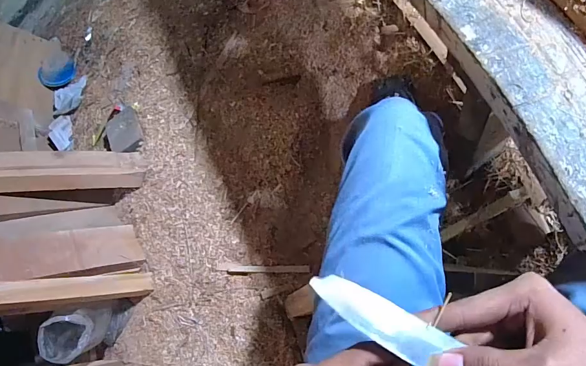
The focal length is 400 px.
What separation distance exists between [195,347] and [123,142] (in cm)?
65.4

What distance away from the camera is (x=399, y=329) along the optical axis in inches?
8.13

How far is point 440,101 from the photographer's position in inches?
34.60

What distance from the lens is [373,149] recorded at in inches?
16.75

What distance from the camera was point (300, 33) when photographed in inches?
44.75

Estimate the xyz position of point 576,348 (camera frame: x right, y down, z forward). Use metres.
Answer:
(0.149, 0.084, 0.157)

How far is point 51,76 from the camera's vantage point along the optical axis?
1523mm

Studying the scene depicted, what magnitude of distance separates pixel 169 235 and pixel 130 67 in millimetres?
718

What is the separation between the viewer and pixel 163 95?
123.7 centimetres

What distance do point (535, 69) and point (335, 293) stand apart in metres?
0.315

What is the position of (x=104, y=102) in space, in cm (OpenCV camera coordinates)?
(-71.0, -32.0, 134.7)

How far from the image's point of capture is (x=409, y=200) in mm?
401

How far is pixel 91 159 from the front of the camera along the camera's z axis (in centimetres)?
105.7

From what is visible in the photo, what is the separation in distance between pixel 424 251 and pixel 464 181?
0.466m

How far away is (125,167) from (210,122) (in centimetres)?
28.2

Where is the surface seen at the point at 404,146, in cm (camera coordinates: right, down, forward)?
(11.8, -4.1, 41.4)

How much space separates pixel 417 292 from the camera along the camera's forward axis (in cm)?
38.6
